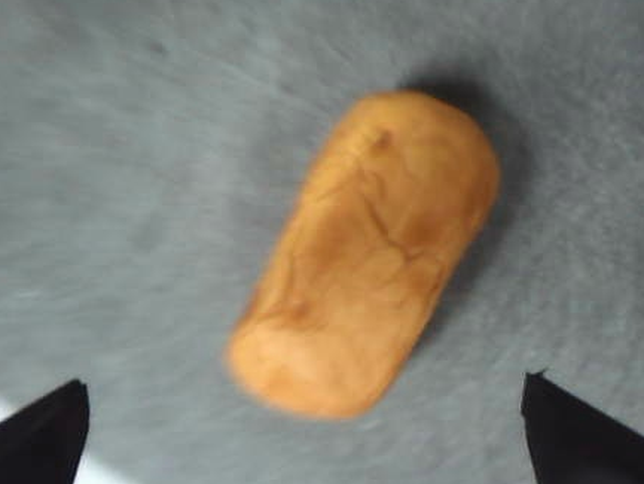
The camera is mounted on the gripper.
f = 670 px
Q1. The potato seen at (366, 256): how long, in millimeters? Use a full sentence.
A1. The object referred to as the potato seen at (366, 256) is roughly 93 millimeters long.

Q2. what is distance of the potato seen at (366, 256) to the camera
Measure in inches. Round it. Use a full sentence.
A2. Measured from the camera, the potato seen at (366, 256) is 6 inches away.

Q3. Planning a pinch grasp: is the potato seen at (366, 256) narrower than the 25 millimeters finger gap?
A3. No

